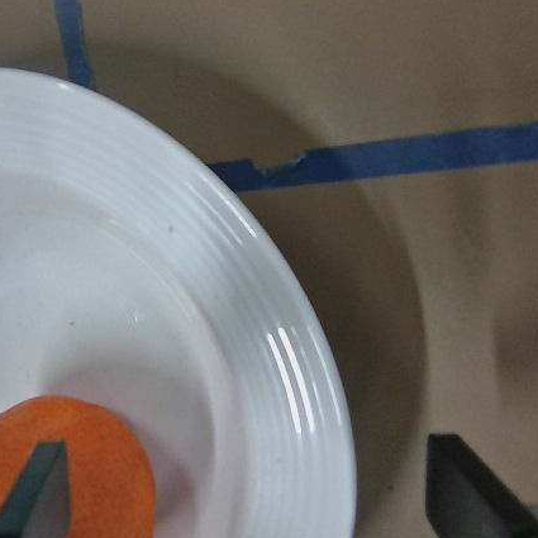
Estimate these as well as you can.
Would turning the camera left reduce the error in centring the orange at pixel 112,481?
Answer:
Yes.
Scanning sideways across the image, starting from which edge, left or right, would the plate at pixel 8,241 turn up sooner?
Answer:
Left.
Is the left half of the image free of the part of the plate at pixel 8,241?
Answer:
No.
